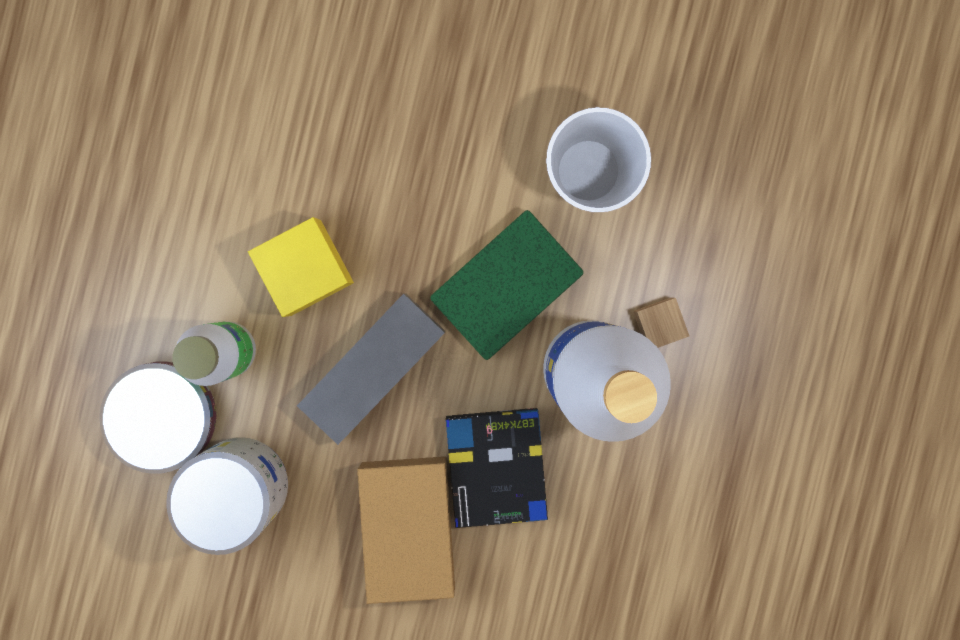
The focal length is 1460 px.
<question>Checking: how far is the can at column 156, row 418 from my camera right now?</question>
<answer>about 1117 millimeters</answer>
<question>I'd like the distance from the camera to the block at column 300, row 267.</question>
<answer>about 1094 millimeters</answer>
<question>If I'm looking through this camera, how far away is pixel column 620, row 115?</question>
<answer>about 1046 millimeters</answer>
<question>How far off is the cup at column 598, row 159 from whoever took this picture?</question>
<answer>about 1143 millimeters</answer>
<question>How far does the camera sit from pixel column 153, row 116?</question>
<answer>about 1146 millimeters</answer>
